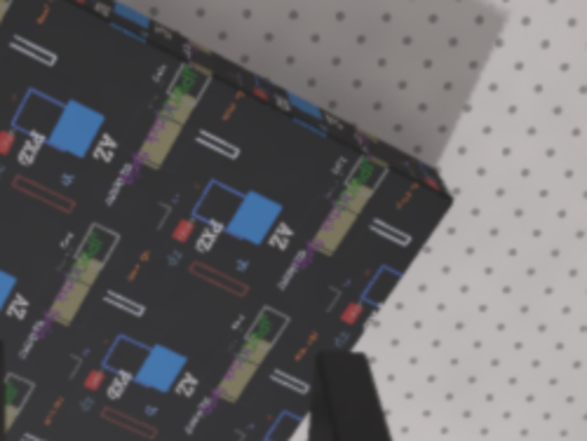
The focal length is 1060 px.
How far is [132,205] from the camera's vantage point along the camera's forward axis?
0.879 feet

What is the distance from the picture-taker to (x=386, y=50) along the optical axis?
0.923ft

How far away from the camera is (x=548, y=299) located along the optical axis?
0.318 meters

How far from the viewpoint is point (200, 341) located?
0.286m

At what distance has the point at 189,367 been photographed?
0.949ft

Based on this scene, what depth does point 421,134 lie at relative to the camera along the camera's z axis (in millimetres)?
292

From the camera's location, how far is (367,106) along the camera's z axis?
0.943ft

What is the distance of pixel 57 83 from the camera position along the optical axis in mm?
253

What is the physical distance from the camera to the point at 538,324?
1.053 ft
